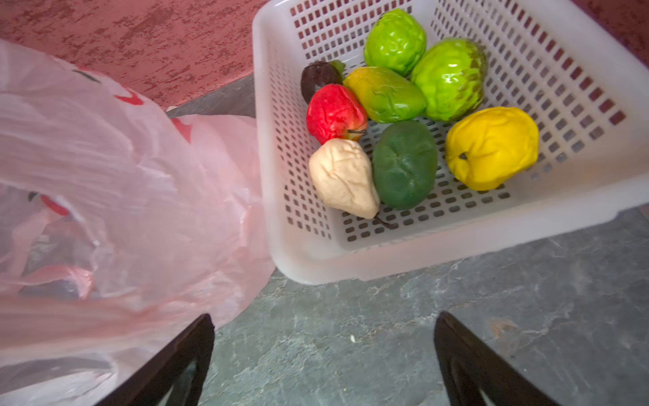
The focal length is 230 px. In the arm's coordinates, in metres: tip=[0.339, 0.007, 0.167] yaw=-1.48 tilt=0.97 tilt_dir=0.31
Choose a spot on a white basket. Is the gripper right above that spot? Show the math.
White basket: at (421, 260)
Spot straight below the gripper: (366, 323)
Gap right in the picture: about 0.049 m
Gap up in the picture: about 0.033 m
Picture right, in the arm's axes = (cos(yaw), sin(yaw)) = (cos(-1.48), sin(-1.48)) = (0.091, -0.996)
Picture up, in the arm's axes = (-sin(yaw), cos(yaw)) = (0.996, 0.091)
Move = gap right * picture right + gap up * picture up = 0.049 * (0.091, -0.996) + 0.033 * (0.996, 0.091) = (0.037, -0.046) m
Target = tip + move = (0.339, 0.007) + (0.037, -0.046) = (0.376, -0.039) m
Distance to move = sqrt(0.037^2 + (-0.046)^2) = 0.059 m
Lined up (within 0.02 m)? 0.059 >= 0.02, so no
